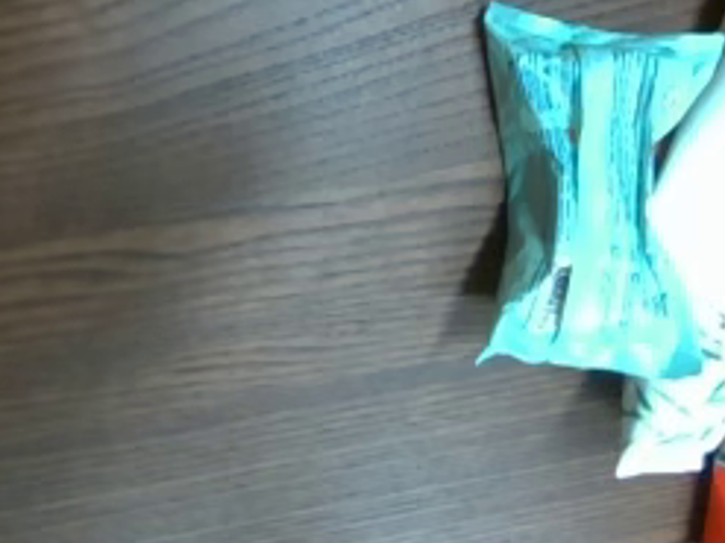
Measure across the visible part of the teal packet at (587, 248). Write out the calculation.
True size ~ 12.0 cm
Endpoints: (579, 369), (604, 32)
Size in the image = sqrt((604 - 579)**2 + (369 - 32)**2) = 338 px
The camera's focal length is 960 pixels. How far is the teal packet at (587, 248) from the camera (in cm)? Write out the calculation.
Distance = focal length * true size / size in the image = 960 * 12.0 / 338 = 34.1 cm
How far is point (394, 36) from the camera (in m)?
0.347
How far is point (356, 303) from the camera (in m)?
0.360
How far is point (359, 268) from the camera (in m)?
0.358
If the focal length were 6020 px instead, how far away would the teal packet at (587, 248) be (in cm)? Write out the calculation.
Distance = focal length * true size / size in the image = 6020 * 12.0 / 338 = 213.7 cm
